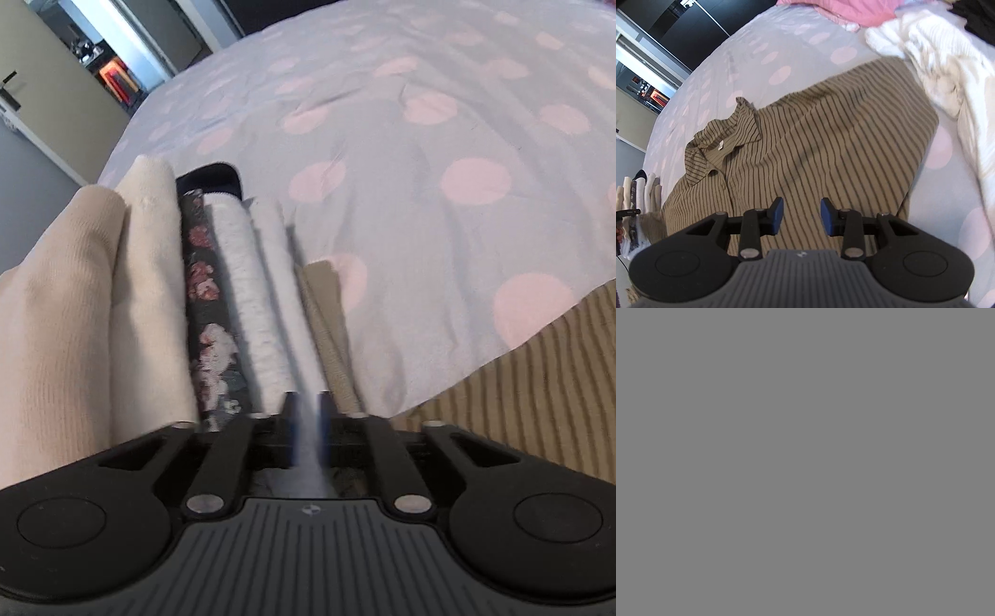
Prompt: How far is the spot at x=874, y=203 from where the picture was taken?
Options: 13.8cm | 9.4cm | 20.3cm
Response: 20.3cm

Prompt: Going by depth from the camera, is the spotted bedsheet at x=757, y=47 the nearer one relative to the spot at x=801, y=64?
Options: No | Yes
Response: No

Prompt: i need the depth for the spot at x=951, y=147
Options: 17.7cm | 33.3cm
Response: 17.7cm

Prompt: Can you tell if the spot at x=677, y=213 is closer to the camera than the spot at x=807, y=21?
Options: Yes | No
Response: Yes

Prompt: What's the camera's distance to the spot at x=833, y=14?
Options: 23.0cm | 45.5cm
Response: 45.5cm

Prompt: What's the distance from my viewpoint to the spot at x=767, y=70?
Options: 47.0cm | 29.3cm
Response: 47.0cm

